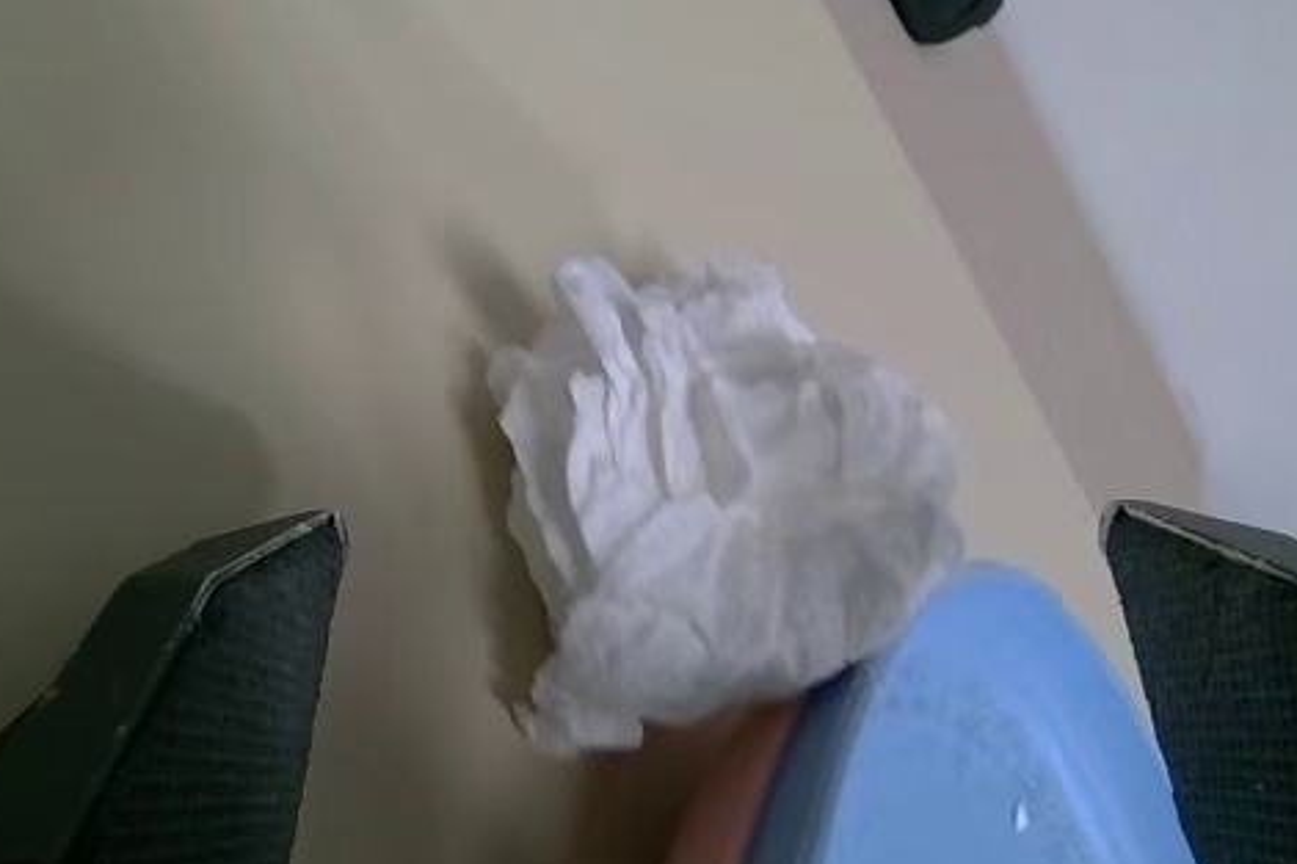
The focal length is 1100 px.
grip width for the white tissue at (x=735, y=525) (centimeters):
5.6
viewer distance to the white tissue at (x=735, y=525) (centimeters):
12.7
